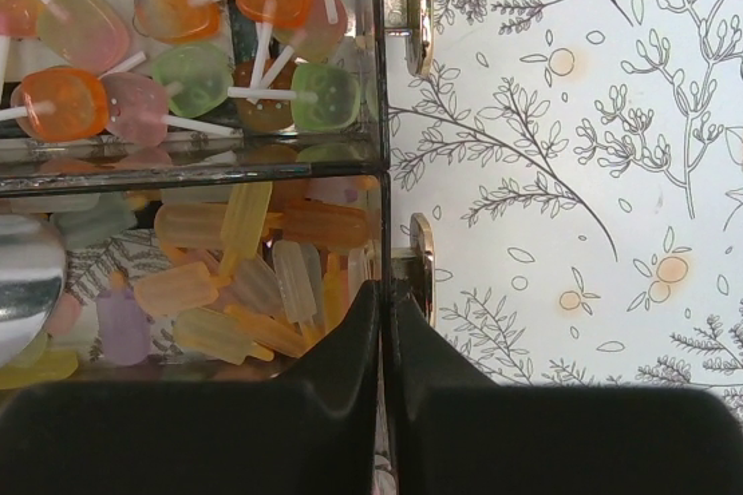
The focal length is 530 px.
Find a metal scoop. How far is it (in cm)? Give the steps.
Location: (14, 257)
Endpoints: (14, 214), (14, 356)
Size in the image = 356 - 214 = 142 px
Physical size ≈ 4.4 cm
Depth = focal length · physical size / size in the image = 530 · 4.4 / 142 = 16.4 cm
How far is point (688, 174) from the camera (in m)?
0.195
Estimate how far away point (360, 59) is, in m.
0.158
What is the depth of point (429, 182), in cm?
18.6
